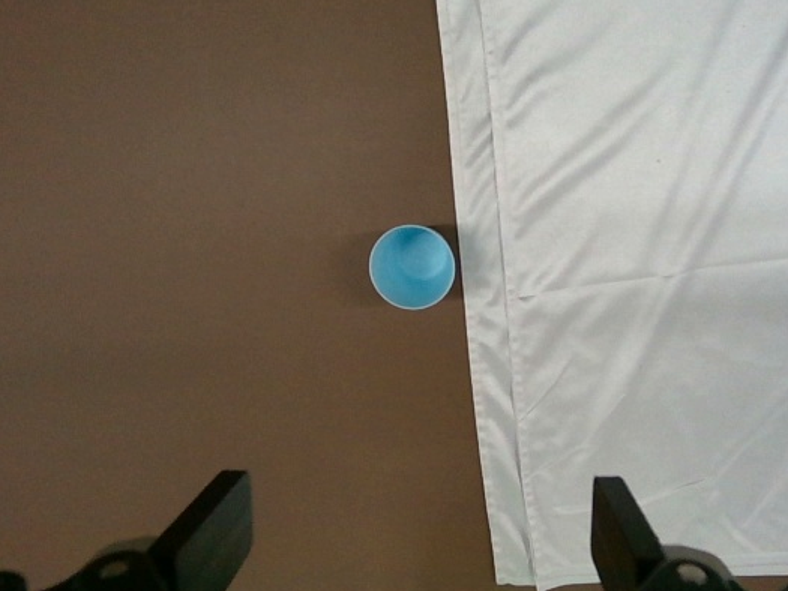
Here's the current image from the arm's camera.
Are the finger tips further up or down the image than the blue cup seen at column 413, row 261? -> Down
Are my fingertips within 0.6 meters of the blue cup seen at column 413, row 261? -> Yes
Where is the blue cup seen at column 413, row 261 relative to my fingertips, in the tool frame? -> 0.038 meters left, 0.045 meters up, 0.440 meters forward
